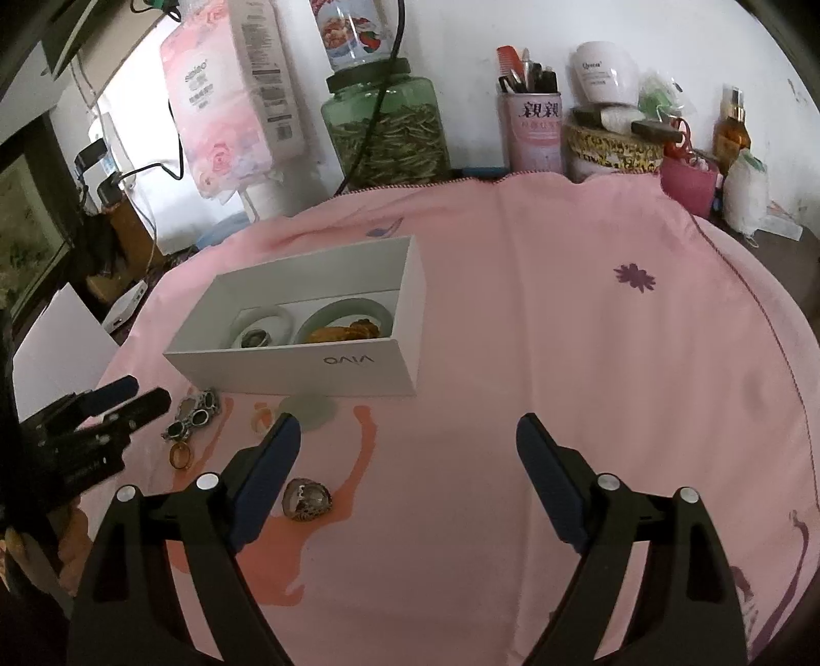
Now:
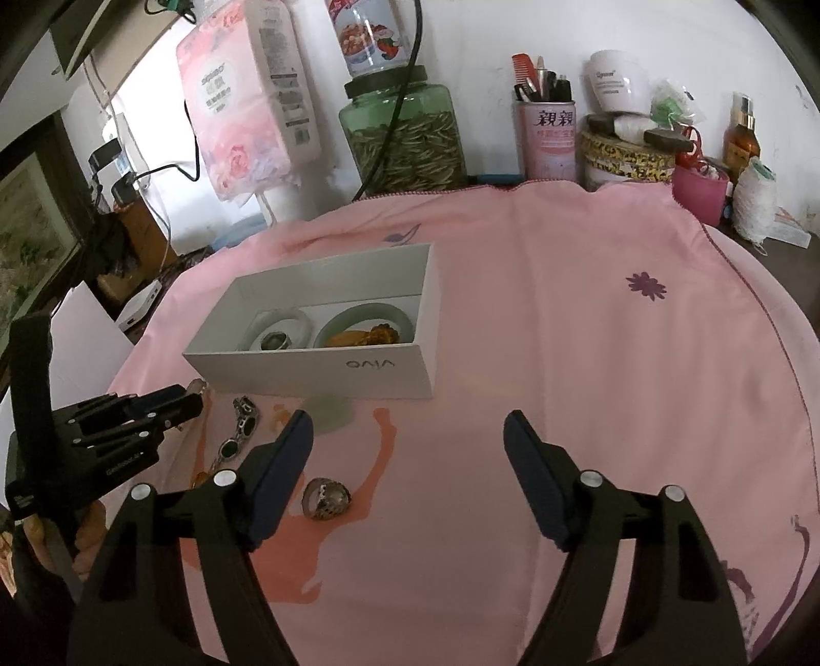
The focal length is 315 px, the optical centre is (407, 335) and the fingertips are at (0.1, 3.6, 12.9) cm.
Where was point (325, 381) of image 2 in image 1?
[304, 378]
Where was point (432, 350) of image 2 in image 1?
[415, 345]
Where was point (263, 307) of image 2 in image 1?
[245, 305]
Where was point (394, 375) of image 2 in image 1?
[372, 371]
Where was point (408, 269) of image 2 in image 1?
[388, 263]
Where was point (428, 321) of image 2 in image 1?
[409, 315]
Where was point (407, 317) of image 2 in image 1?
[388, 312]
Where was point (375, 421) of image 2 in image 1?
[356, 419]
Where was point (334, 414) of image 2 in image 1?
[313, 412]
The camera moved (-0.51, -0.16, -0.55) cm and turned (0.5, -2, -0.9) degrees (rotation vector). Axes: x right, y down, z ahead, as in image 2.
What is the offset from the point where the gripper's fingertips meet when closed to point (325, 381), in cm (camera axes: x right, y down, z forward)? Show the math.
Same point in image 1: (304, 378)
Lens distortion: too large to triangulate
Depth by eye ~ 18.0 cm
Right of the camera = (x - centre x) * depth / focal length = (325 - 407) * 18.0 / 315 = -4.7 cm
Down from the camera = (y - centre y) * depth / focal length = (381 - 335) * 18.0 / 315 = 2.6 cm
From the fingertips = (right, down, depth) - fingertips = (-4.7, 2.6, 18.0) - (0.1, 3.6, 12.9) = (-4.8, -1.0, 5.1) cm
If I closed now, would that point be between the fingertips? no
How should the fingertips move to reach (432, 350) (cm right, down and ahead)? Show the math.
Same point in image 1: (415, 345)
Lens distortion: small
Without the rotation = (415, 345) rotated by (-0.5, 2, 0.9) degrees = (426, 348)
Shift in x = 426 - 432 = -6 px, too small to triangulate
Depth by eye ~ 17.8 cm
Right of the camera = (x - centre x) * depth / focal length = (432 - 407) * 17.8 / 315 = 1.4 cm
Down from the camera = (y - centre y) * depth / focal length = (350 - 335) * 17.8 / 315 = 0.8 cm
From the fingertips = (right, down, depth) - fingertips = (1.4, 0.8, 17.8) - (0.1, 3.6, 12.9) = (1.3, -2.8, 4.9) cm
If I closed now, would that point be between the fingertips? no
